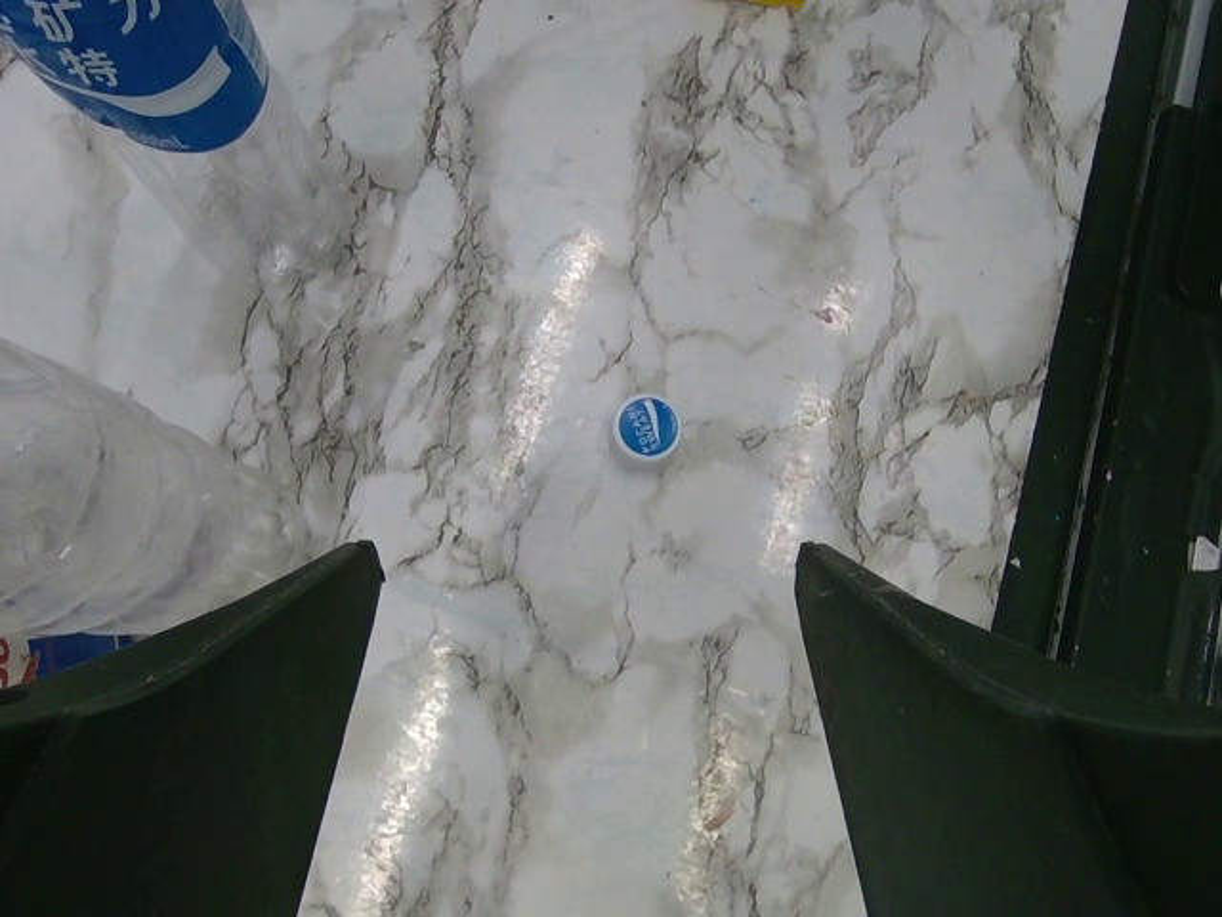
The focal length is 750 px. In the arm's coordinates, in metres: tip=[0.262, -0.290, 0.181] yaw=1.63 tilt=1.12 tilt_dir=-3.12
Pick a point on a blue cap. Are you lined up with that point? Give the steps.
Blue cap: pixel (646, 428)
Spot straight below the gripper: (571, 610)
Offset right in the image ≈ 0.030 m
Offset up in the image ≈ 0.071 m
Image right, in the arm's axes = (cos(yaw), sin(yaw)) = (cos(1.63), sin(1.63)) = (-0.059, 0.998)
Image up, in the arm's axes = (-sin(yaw), cos(yaw)) = (-0.998, -0.059)
Move = offset right * image right + offset up * image up = 0.030 * (-0.059, 0.998) + 0.071 * (-0.998, -0.059) = (-0.073, 0.026) m
Target = tip + move = (0.262, -0.290) + (-0.073, 0.026) = (0.189, -0.264) m
Distance to move = sqrt((-0.073)^2 + 0.026^2) = 0.077 m
Lined up (within 0.02 m)? 0.077 >= 0.02, so no
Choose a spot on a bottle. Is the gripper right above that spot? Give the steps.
Bottle: pixel (176, 75)
Spot straight below the gripper: (571, 610)
Offset right in the image ≈ -0.109 m
Offset up in the image ≈ 0.133 m
Image right, in the arm's axes = (cos(yaw), sin(yaw)) = (cos(1.63), sin(1.63)) = (-0.059, 0.998)
Image up, in the arm's axes = (-sin(yaw), cos(yaw)) = (-0.998, -0.059)
Move = offset right * image right + offset up * image up = -0.109 * (-0.059, 0.998) + 0.133 * (-0.998, -0.059) = (-0.126, -0.117) m
Target = tip + move = (0.262, -0.290) + (-0.126, -0.117) = (0.136, -0.407) m
Distance to move = sqrt((-0.126)^2 + (-0.117)^2) = 0.172 m
Lined up (within 0.02 m)? 0.172 >= 0.02, so no
